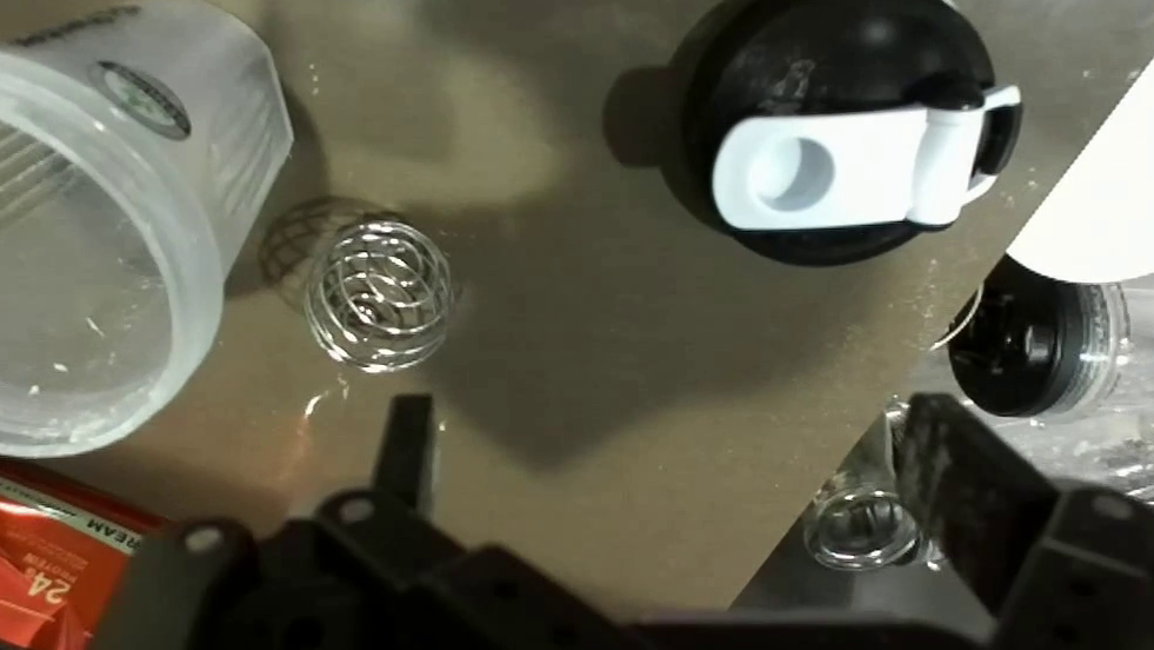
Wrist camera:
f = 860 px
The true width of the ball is 0.055 meters.
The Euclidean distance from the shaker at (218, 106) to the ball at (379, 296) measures 0.116 meters.
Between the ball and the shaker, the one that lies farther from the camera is the ball.
